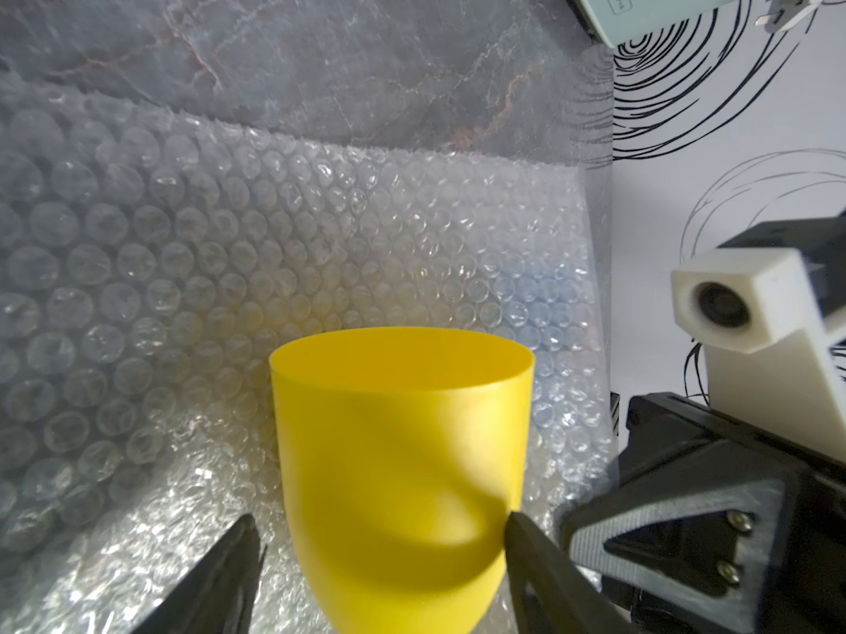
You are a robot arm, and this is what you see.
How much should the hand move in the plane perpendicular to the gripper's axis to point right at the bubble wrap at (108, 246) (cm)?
left 7.1, up 6.3
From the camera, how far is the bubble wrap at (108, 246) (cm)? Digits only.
9.3
